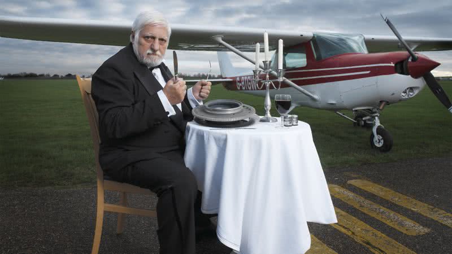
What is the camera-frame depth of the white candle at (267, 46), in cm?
240.0
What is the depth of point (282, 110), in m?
2.390
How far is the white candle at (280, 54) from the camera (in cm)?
234.6
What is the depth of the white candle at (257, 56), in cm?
249.8
